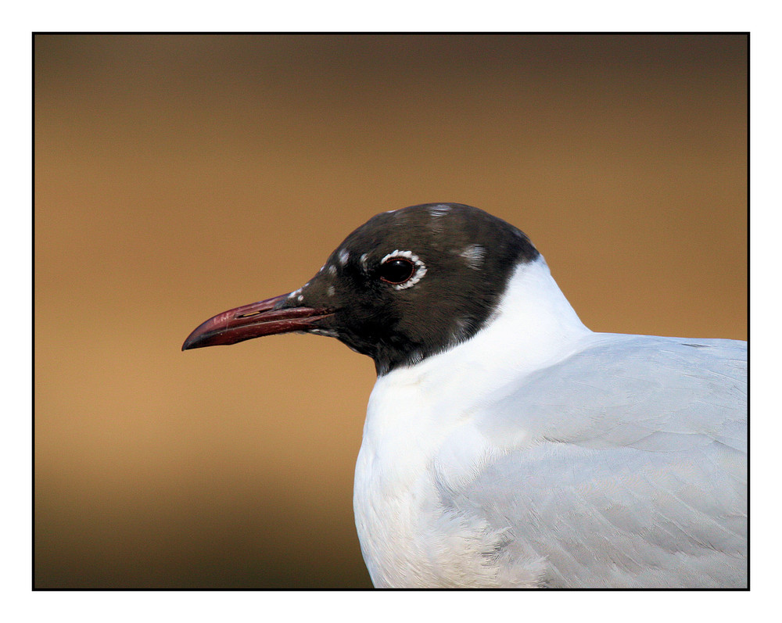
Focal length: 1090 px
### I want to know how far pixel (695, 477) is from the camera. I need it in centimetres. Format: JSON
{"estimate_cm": 26.0}

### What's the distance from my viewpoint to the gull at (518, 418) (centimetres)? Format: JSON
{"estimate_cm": 27.4}

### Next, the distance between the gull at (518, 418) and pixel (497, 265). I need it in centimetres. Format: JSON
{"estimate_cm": 4.2}

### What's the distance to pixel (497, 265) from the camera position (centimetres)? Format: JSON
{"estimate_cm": 28.9}

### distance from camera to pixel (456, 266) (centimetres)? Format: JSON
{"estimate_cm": 28.7}

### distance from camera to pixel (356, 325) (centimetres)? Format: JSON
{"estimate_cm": 30.0}

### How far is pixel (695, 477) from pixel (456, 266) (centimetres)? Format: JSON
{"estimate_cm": 8.0}

